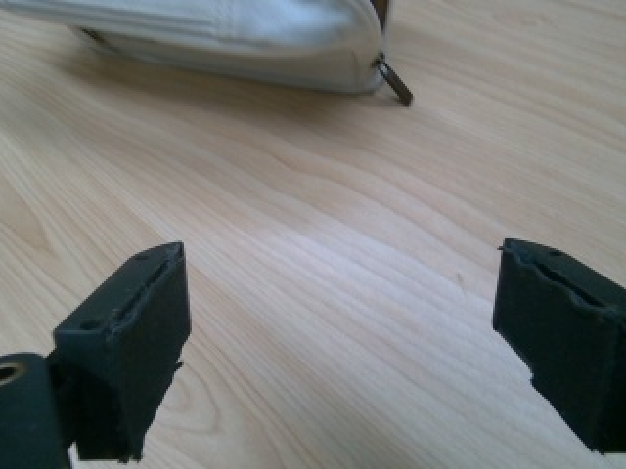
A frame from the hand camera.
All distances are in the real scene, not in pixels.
d(the spot at (x=595, y=253), the spot at (x=53, y=260)): 23.6 cm
the spot at (x=585, y=108)–the spot at (x=462, y=124) distance: 6.8 cm
viewer distance to the spot at (x=53, y=260): 19.0 cm
the spot at (x=595, y=253) depth from viewpoint: 17.9 cm
distance camera to the spot at (x=558, y=81): 24.3 cm
the spot at (x=290, y=272) depth (from camera): 18.0 cm
